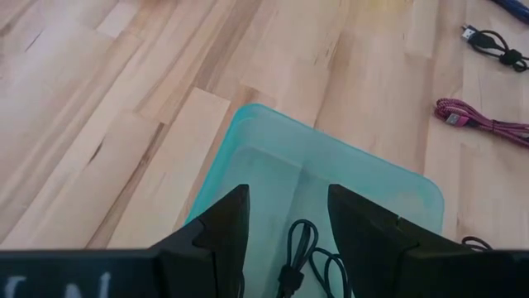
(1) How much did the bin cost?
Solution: I can't tell its price from the photo.
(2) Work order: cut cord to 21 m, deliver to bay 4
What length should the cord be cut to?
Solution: 21 m
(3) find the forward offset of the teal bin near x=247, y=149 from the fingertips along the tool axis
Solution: 6.2 in.
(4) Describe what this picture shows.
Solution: A dark two-fingered gripper is over a translucent teal bin with a black cable in it, and more bundled cables lie on the wooden surface nearby.
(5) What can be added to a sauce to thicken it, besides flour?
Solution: Cornstarch
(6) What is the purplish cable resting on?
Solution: The wooden surface
